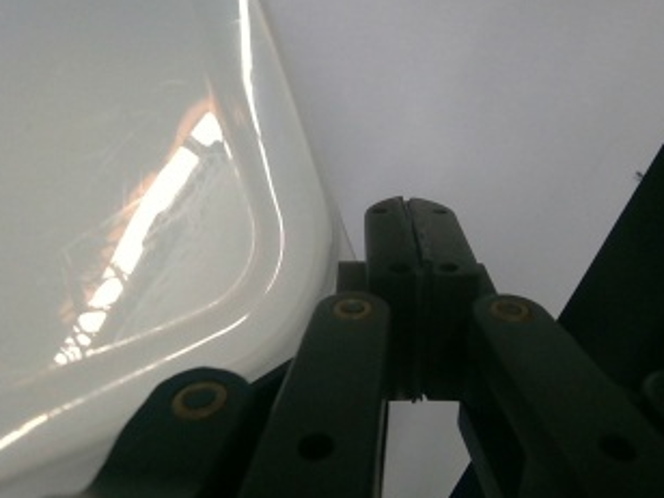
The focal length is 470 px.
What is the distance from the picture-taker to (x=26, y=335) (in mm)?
142

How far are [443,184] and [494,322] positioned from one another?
9.1 centimetres

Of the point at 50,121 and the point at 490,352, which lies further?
the point at 50,121

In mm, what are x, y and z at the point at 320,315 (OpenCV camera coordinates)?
(-2, 11, 77)

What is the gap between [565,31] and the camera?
164mm

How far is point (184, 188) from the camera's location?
5.85 inches

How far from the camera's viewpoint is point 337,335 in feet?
0.236

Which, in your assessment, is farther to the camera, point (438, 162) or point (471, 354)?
point (438, 162)

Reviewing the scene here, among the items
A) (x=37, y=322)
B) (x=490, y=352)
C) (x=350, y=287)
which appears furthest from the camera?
(x=37, y=322)

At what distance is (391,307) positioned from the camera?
3.42 inches

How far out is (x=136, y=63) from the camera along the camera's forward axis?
150 mm

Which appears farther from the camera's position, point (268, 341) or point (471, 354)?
point (268, 341)

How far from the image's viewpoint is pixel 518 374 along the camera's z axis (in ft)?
0.198

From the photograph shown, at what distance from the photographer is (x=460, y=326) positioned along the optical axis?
8.4cm

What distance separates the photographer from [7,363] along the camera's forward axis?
0.464 feet

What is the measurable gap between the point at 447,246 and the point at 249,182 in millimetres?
78

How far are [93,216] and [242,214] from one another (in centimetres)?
4.3

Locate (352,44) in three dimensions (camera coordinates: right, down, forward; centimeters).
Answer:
(0.7, -6.8, 15.6)

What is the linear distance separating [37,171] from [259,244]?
0.068 meters

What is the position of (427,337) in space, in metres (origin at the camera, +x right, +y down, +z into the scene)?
(0.018, 0.016, 0.086)

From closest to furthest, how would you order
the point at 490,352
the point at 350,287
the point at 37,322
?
the point at 490,352
the point at 350,287
the point at 37,322

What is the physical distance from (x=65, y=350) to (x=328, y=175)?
0.307 feet

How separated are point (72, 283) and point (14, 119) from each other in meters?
0.051
